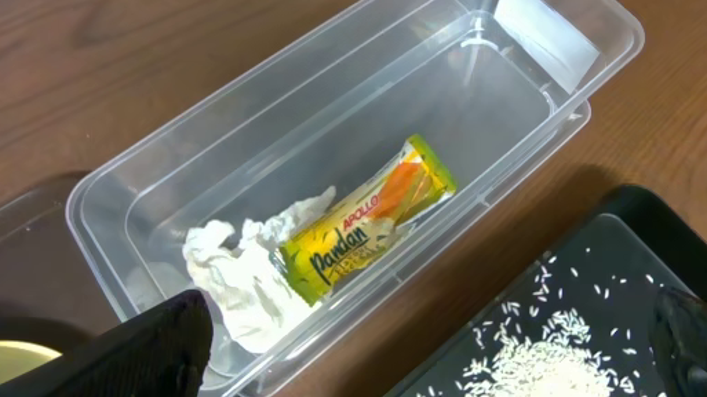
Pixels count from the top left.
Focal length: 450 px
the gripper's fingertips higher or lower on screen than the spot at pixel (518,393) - higher
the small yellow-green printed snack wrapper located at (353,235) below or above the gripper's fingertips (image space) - above
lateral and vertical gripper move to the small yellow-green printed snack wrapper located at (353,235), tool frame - 0.047m left, 0.097m down
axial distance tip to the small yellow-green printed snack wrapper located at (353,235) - 0.184m
